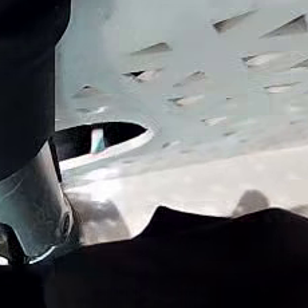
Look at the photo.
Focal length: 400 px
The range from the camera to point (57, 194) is 10 centimeters.
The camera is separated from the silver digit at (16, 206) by 9 centimeters.
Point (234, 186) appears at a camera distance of 24 centimeters.
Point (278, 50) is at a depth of 9 centimeters.
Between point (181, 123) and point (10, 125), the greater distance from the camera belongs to point (181, 123).
